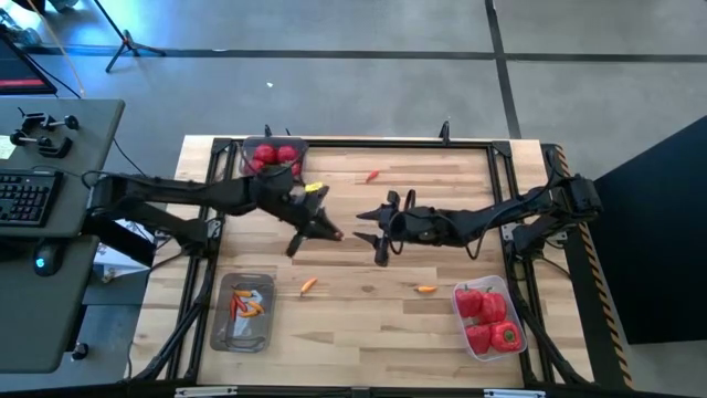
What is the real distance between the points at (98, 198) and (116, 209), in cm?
4.5
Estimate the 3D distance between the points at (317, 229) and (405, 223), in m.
0.21
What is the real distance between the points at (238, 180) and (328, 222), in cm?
21.8
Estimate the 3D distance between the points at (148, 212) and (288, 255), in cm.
32.6
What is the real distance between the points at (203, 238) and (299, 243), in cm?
33.1
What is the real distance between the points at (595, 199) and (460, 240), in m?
0.27
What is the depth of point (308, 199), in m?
0.73
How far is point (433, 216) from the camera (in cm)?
73.4
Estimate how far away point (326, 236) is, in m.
0.80
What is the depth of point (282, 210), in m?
0.77
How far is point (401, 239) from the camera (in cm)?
82.5
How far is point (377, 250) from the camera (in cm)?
81.2
